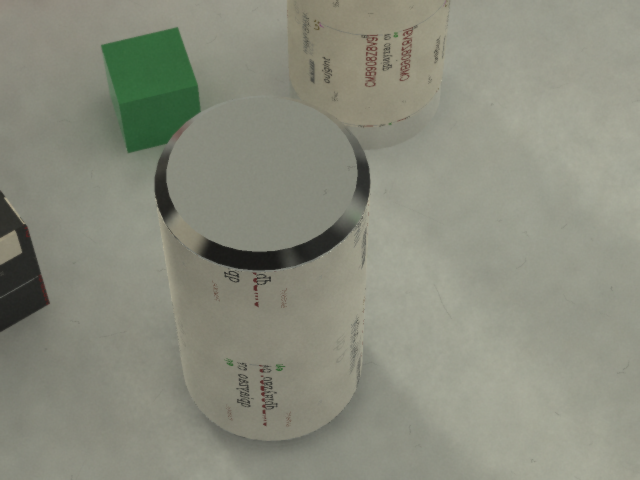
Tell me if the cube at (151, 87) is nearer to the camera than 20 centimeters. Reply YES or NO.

NO

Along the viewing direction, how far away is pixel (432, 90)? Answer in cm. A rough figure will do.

60 centimeters

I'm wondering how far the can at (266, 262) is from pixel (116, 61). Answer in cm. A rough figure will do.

19 centimeters

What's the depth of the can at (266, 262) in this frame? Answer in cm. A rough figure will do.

44 centimeters

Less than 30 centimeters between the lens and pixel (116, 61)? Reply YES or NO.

NO

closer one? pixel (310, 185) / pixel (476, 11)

pixel (310, 185)

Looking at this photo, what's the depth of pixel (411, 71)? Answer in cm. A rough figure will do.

58 centimeters

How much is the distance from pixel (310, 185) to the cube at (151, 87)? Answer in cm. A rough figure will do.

16 centimeters

